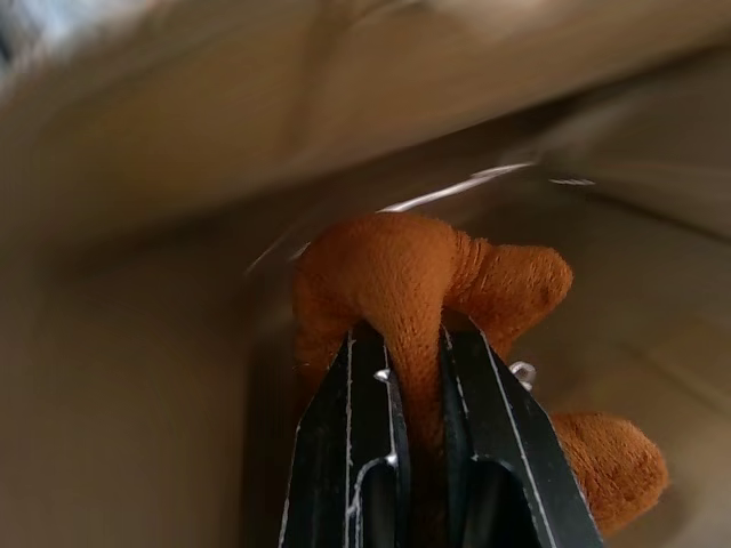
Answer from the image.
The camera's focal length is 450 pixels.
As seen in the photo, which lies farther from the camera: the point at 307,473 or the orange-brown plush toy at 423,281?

The orange-brown plush toy at 423,281, by depth.

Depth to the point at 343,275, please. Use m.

Estimated at 0.089 m.

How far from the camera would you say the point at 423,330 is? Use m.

Depth: 0.076 m.

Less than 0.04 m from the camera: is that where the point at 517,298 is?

No.

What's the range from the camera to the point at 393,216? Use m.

0.096 m or so.

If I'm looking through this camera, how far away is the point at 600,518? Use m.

Looks like 0.087 m.

